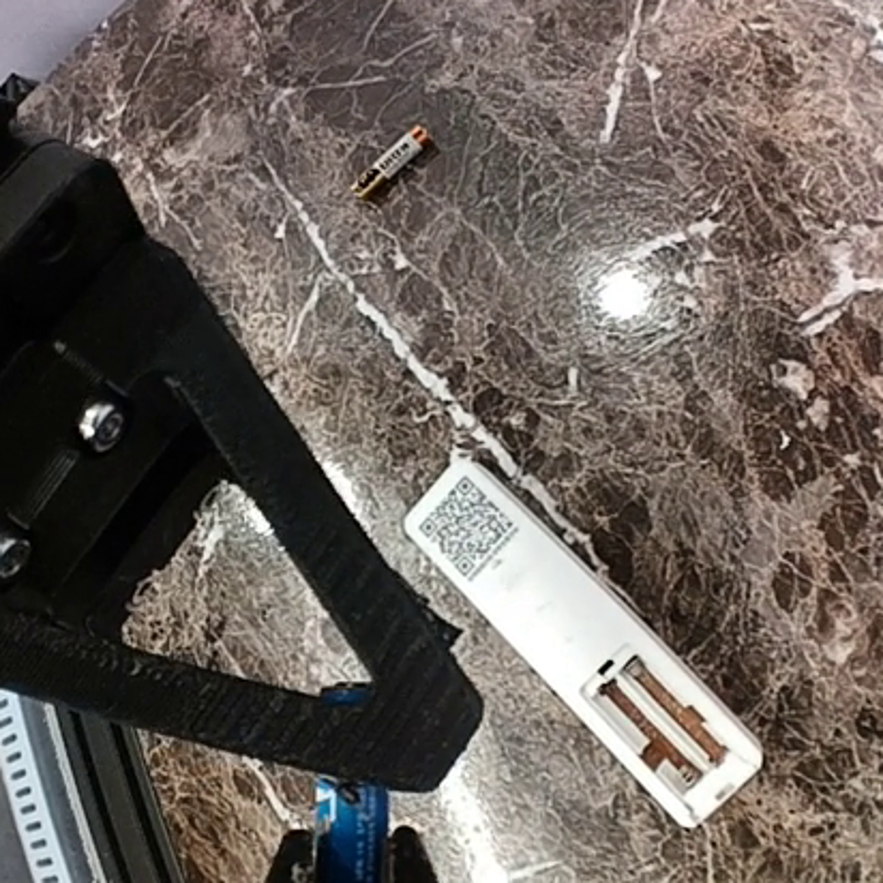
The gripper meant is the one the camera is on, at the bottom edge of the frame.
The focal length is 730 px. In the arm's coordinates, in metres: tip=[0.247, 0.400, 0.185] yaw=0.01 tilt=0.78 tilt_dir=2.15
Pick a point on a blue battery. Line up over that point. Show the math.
Blue battery: at (350, 811)
Going straight down, the gripper lands at: (349, 858)
Gap right in the picture ~ 0.003 m
Gap up in the picture ~ 0.009 m
Picture right, in the arm's axes = (cos(yaw), sin(yaw)) = (cos(0.01), sin(0.01)) = (1.000, 0.010)
Picture up, in the arm's axes = (-sin(yaw), cos(yaw)) = (-0.010, 1.000)
Move = gap right * picture right + gap up * picture up = 0.003 * (1.000, 0.010) + 0.009 * (-0.010, 1.000) = (0.003, 0.009) m
Target = tip + move = (0.247, 0.400) + (0.003, 0.009) = (0.250, 0.409) m
Length of the move = sqrt(0.003**2 + 0.009**2) = 0.009 m
Lined up before moving (within 0.02 m)? 0.009 < 0.02, so yes
